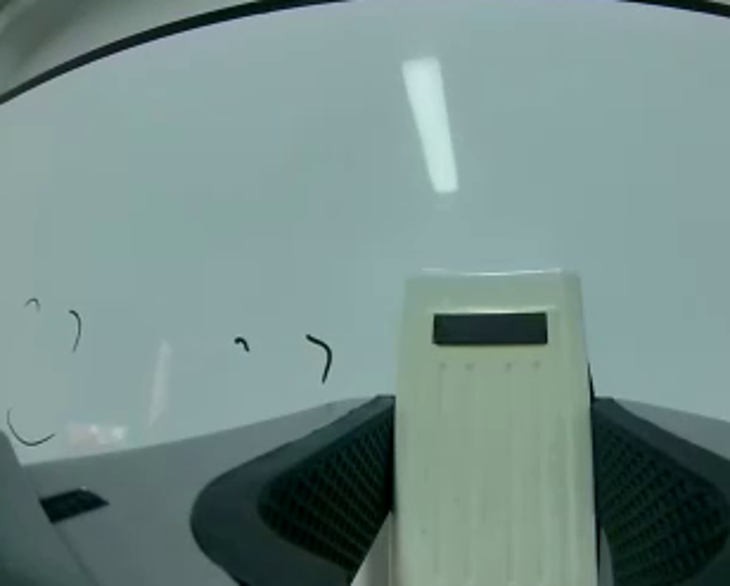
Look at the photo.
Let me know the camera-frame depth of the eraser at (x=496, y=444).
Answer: 3.5 inches
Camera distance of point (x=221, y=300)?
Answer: 6.4 inches
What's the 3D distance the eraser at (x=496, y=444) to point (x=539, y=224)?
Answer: 3.5 inches
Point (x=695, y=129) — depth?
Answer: 4.6 inches
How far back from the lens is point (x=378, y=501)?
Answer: 3.8 inches
